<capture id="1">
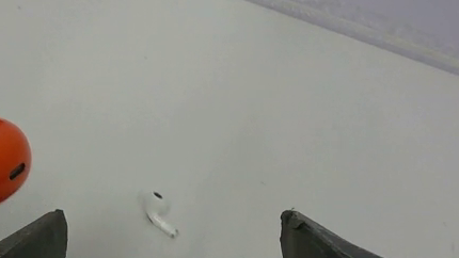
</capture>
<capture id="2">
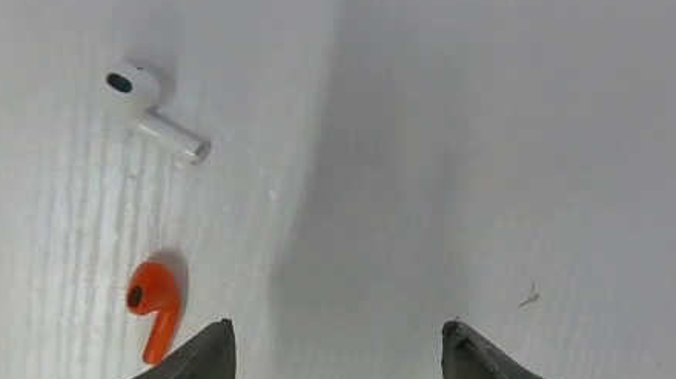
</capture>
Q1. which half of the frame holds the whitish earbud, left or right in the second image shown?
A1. Left.

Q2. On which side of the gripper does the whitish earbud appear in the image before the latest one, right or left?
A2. Left.

